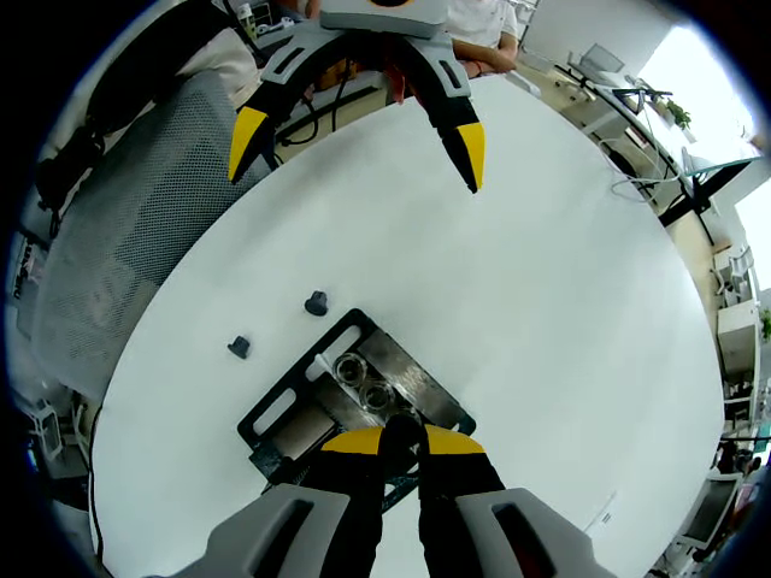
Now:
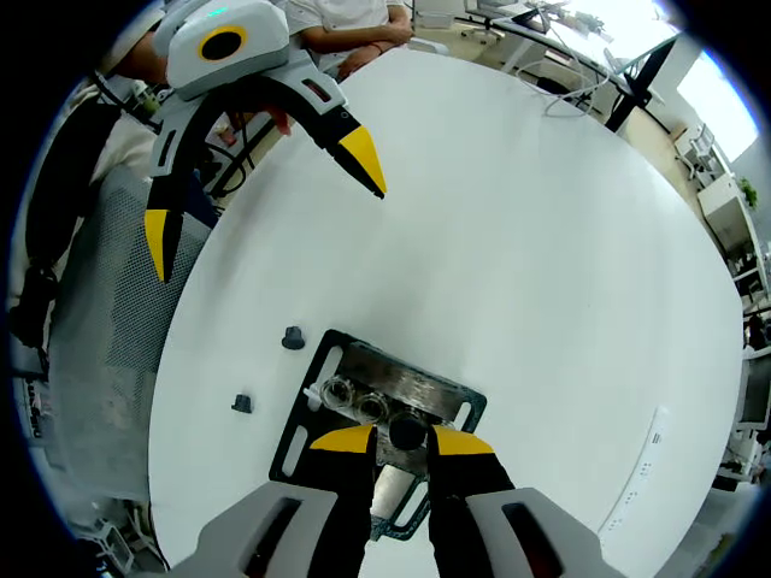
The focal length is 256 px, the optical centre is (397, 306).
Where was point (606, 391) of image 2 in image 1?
[578, 457]
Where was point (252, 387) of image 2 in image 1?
[254, 334]
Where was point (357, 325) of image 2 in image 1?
[382, 314]
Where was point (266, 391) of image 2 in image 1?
[267, 343]
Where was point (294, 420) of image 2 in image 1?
[286, 381]
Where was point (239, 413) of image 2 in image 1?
[232, 355]
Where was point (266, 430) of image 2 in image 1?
[254, 381]
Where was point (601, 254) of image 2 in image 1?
[616, 333]
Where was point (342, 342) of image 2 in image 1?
[364, 325]
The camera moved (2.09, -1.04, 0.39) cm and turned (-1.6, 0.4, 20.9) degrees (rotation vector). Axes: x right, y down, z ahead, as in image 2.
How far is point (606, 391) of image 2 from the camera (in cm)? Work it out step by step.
In image 1: (578, 457)
Lens distortion: too large to triangulate
Estimated depth ≈ 18.2 cm
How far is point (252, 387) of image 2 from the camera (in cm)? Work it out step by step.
In image 1: (254, 334)
Lens distortion: too large to triangulate
Estimated depth ≈ 18.9 cm
